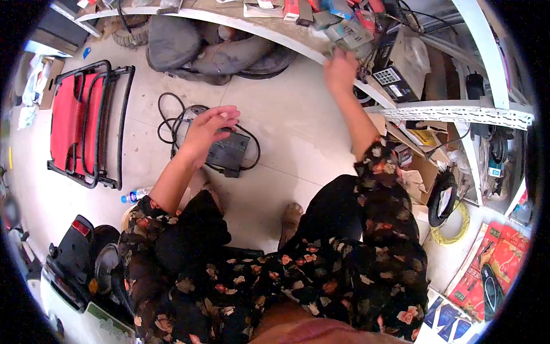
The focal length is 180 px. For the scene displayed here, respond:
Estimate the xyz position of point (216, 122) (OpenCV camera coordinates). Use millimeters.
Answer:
(-96, -80, 302)

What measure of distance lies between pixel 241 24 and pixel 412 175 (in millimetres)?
973

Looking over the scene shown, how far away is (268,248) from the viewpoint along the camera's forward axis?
0.73m

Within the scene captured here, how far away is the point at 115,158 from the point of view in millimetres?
449

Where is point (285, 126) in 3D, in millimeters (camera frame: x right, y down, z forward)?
(67, -162, 704)

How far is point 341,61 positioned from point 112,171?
0.81 m

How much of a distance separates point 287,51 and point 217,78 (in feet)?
0.92

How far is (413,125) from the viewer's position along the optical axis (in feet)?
1.71

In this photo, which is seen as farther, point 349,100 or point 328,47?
point 328,47

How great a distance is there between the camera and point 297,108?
68.5 cm

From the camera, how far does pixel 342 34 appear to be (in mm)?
342

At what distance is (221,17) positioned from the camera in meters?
0.33

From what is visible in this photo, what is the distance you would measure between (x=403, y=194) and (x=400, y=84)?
0.34m

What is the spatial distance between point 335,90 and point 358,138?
4.53 inches

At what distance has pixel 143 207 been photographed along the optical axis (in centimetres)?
25.8

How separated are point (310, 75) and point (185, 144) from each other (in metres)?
0.58

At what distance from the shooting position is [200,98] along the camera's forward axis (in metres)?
0.60

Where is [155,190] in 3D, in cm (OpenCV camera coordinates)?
(-20.7, 4.5, 27.2)

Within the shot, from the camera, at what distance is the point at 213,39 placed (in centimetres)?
48.4
